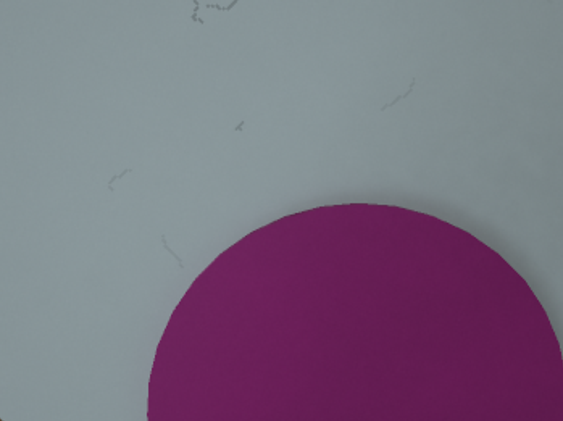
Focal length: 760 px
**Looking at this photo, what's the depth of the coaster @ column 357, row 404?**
around 7.2 inches

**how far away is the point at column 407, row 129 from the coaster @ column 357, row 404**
around 2.6 inches

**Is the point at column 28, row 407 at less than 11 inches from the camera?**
yep

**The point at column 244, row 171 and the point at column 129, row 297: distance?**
around 1.6 inches

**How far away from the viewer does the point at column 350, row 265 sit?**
around 7.0 inches

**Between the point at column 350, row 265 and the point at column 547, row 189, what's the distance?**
around 2.0 inches

